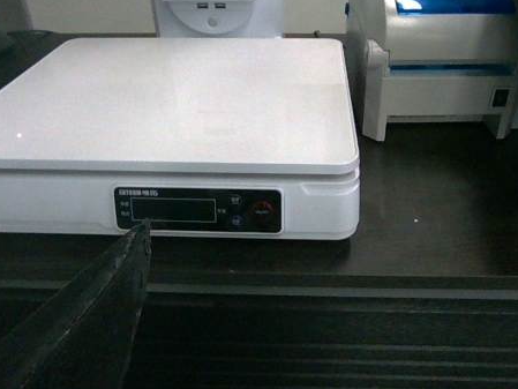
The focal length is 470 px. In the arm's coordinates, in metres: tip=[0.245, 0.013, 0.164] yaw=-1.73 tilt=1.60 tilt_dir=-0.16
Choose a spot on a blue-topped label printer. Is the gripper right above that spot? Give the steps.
Blue-topped label printer: pixel (440, 47)
Spot straight below the gripper: below the image
Gap right in the image ≈ 0.142 m
Gap up in the image ≈ 0.395 m
Image right, in the arm's axes = (cos(yaw), sin(yaw)) = (cos(-1.73), sin(-1.73)) = (-0.159, -0.987)
Image up, in the arm's axes = (-sin(yaw), cos(yaw)) = (0.987, -0.159)
Move = gap right · image right + gap up · image up = 0.142 · (-0.159, -0.987) + 0.395 · (0.987, -0.159) = (0.367, -0.203) m
Goal = tip + move = (0.245, 0.013) + (0.367, -0.203) = (0.612, -0.190) m
Length of the move = √(0.367² + (-0.203)²) = 0.419 m
Lined up (within 0.02 m)? 0.419 ≥ 0.02, so no
